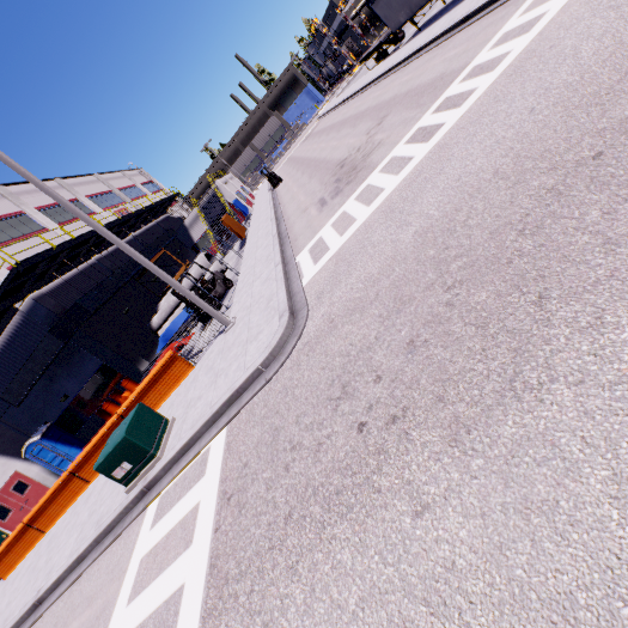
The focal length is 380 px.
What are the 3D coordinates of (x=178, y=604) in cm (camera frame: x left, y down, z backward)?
(189, 401, -540)

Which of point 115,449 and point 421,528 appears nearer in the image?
point 421,528

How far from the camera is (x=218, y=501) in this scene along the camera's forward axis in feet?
20.9

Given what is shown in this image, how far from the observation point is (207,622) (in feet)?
15.4

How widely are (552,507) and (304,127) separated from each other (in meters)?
82.0

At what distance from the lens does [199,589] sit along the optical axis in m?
5.26

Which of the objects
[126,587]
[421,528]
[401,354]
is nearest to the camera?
[421,528]

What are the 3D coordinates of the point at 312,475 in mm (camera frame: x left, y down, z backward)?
(32, 2006, -4900)

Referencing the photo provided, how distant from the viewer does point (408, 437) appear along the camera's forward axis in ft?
13.4

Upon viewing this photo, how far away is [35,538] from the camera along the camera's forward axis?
15117 mm

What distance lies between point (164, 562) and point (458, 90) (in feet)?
41.6

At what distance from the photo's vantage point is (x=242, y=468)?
644cm

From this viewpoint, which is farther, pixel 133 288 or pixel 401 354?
pixel 133 288

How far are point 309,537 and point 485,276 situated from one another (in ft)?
11.8

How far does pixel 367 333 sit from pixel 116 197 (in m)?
41.4

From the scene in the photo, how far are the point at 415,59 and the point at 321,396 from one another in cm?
2057

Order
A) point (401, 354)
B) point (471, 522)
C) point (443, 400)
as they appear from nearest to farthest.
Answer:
point (471, 522), point (443, 400), point (401, 354)

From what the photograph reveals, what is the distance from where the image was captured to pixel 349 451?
183 inches

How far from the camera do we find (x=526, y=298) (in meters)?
4.03

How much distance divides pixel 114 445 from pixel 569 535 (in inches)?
370

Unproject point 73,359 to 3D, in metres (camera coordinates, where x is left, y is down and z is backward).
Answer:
(13.61, 2.54, -20.94)

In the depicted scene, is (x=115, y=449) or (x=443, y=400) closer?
(x=443, y=400)

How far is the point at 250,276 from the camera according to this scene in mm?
15608
